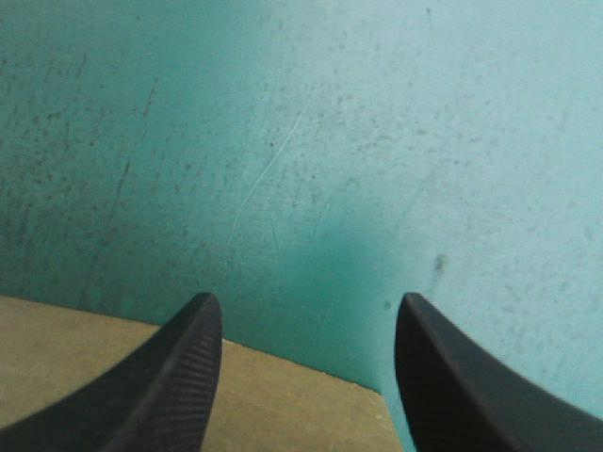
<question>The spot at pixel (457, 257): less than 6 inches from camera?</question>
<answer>no</answer>
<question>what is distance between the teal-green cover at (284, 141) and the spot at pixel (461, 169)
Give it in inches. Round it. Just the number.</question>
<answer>4</answer>
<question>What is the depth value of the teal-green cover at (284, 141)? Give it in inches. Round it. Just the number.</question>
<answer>11</answer>
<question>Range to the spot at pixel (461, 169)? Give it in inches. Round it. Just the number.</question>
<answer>10</answer>
